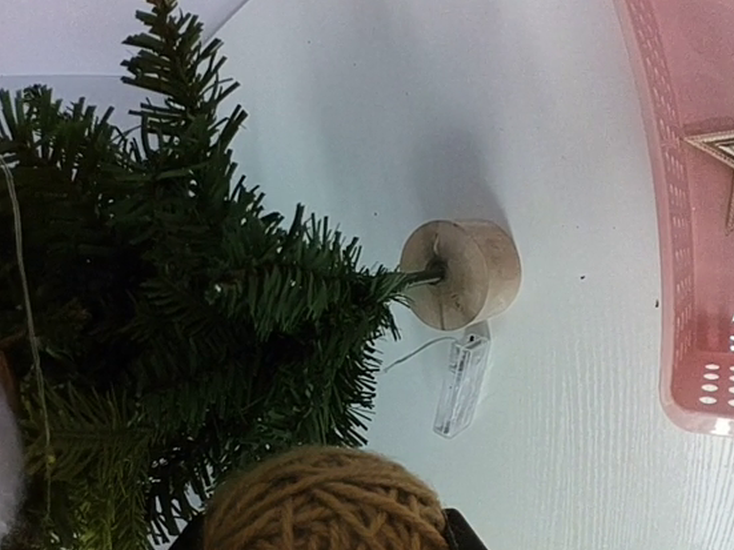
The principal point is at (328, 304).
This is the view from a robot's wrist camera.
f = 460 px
> In millimeters, what are the coordinates of the brown twine ball in a camera-aligned frame (x right, y down, z forward) whose origin is the gripper's fingertip point?
1, -13, -23
